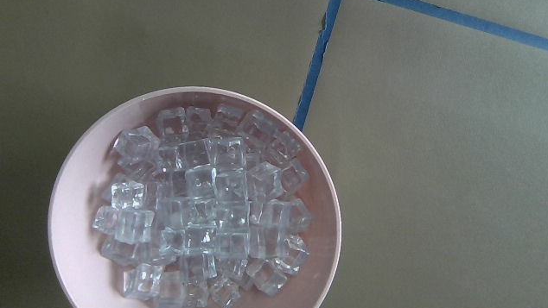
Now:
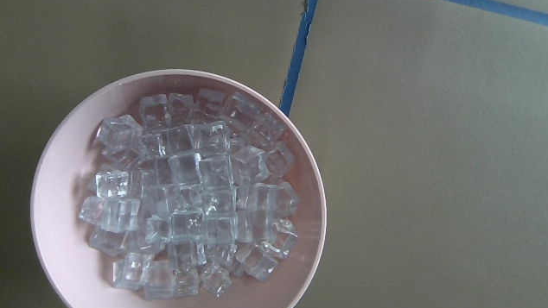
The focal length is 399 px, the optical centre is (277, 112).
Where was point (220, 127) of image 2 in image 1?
[238, 143]
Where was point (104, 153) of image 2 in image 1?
[119, 163]
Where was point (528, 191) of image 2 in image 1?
[533, 215]
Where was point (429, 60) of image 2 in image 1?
[442, 83]
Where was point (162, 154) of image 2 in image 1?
[179, 168]
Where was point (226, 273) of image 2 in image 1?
[235, 286]
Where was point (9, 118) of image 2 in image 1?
[22, 123]
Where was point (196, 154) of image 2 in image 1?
[213, 169]
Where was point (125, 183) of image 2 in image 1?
[140, 194]
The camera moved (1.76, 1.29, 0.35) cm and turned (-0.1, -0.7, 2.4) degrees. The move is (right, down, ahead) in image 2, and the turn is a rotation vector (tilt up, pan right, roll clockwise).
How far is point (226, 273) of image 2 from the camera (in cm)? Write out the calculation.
Match in image 1: (235, 286)
Lens distortion: small
Without the rotation = (235, 286) rotated by (0.1, 0.7, -2.4) degrees = (247, 286)
Parallax in x = 247 - 226 = 21 px
Pixels from centre = 247 - 277 = -30 px
Depth = (focal length * move right - pixels from centre * move ahead) / parallax = (399 * 1.76 - (-30) * 0.35) / 21 = (702.24 - (-10.5)) / 21 = 712.74 / 21 = 33.9 cm
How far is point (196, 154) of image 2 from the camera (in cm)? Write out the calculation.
Match in image 1: (213, 169)
Lens distortion: small
Without the rotation = (213, 169) rotated by (0.1, 0.7, -2.4) degrees = (220, 171)
Parallax in x = 220 - 196 = 24 px
Pixels from centre = 220 - 277 = -57 px
Depth = (focal length * move right - pixels from centre * move ahead) / parallax = (399 * 1.76 - (-57) * 0.35) / 24 = (702.24 - (-19.95)) / 24 = 722.19 / 24 = 30.1 cm
